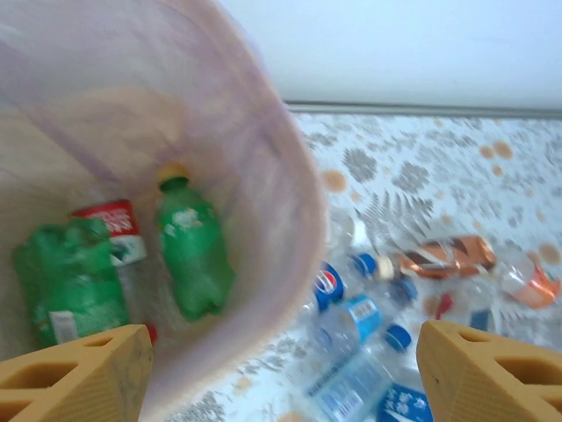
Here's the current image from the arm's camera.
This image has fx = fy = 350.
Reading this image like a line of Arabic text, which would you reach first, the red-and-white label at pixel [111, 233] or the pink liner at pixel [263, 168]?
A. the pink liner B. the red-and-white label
A
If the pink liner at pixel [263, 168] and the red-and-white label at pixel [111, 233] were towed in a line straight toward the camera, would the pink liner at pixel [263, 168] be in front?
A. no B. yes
B
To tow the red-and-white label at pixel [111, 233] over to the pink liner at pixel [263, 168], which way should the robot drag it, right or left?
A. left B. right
B
